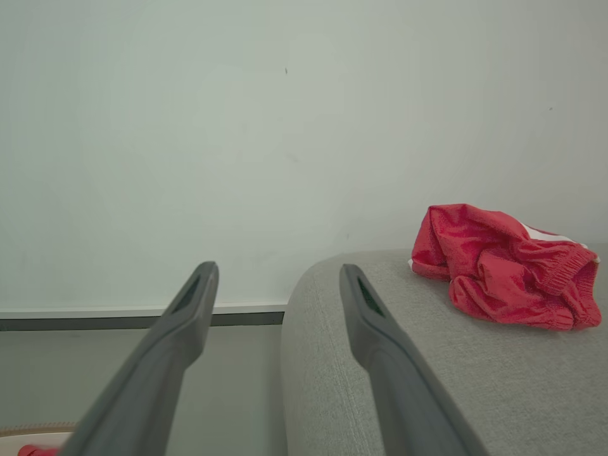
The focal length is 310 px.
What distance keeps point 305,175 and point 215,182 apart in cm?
19.0

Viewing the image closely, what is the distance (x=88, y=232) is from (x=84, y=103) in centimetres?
26.7

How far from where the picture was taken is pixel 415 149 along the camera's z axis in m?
0.673

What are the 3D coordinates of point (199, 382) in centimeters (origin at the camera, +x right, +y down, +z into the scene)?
(-22.6, 33.3, 63.1)

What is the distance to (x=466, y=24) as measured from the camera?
1.935 feet

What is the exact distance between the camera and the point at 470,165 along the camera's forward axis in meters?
0.702

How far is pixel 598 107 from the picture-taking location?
0.677 m

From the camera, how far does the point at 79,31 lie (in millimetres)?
514

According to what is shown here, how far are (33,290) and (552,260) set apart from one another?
0.977 m

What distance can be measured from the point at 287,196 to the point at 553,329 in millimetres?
503

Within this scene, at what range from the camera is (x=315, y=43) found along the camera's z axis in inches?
22.57

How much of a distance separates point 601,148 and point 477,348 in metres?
0.725

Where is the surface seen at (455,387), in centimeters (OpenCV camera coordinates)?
(12.4, 13.1, 25.0)

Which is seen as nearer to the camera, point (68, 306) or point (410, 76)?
point (410, 76)

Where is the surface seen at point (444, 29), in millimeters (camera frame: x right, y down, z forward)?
(251, -357, 589)

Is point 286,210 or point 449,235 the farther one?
point 286,210

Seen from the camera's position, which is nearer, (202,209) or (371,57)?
(371,57)

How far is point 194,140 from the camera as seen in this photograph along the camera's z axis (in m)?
0.610

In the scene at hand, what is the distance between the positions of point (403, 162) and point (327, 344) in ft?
1.562

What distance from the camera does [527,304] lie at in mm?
285

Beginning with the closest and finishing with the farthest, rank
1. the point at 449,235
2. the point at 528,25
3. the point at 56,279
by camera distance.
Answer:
1. the point at 449,235
2. the point at 528,25
3. the point at 56,279

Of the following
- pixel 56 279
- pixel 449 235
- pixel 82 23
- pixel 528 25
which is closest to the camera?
pixel 449 235

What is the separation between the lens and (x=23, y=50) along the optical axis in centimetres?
51.0
